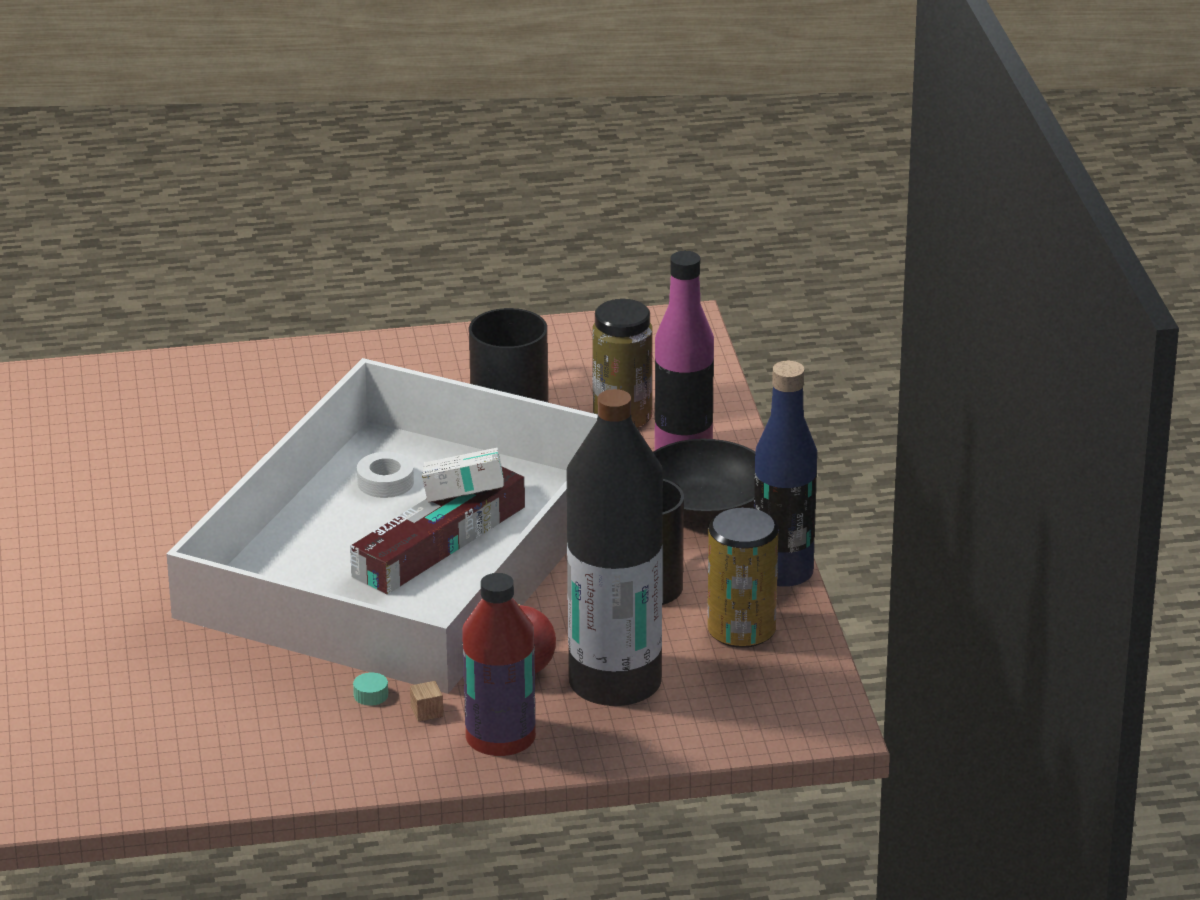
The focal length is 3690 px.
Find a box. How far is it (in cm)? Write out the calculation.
Pixel: (462, 475)
Edge pixels: (424, 482), (501, 467)
Size in pixels = √((501 − 424)² + (482 − 467)²) = 78 px
True size ≈ 7.8 cm
Depth = focal length × true size / size in pixels = 3690 × 7.8 / 78 = 369.0 cm
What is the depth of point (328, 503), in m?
3.742
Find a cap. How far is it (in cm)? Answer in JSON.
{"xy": [370, 688], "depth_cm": 345.2}
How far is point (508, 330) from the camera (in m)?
3.876
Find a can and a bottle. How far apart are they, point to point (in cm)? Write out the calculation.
Can: at (742, 577), depth ≈ 348.3 cm
Bottle: at (788, 475), depth ≈ 354.9 cm
Difference in the image plane ≈ 10.7 cm
Depth difference = 354.9 − 348.3 = 6.6 cm
Distance = √(difference in the image plane² + depth difference²) = √(10.7² + 6.6²) = 12.6 cm
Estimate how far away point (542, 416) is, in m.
3.770
